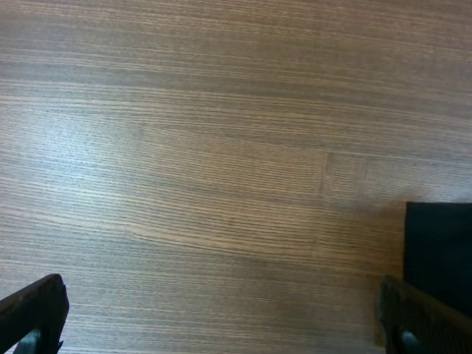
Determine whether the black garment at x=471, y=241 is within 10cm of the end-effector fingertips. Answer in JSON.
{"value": false}

